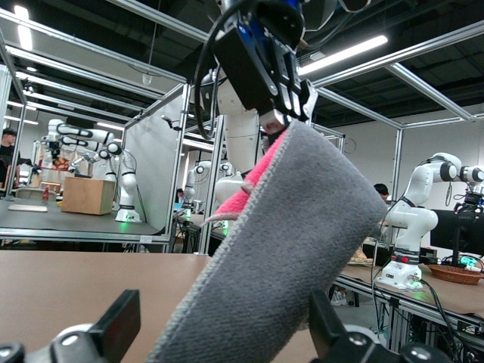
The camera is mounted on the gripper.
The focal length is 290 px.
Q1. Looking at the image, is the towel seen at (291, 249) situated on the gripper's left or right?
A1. right

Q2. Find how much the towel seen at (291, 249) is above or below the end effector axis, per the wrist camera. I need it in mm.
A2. 31mm up

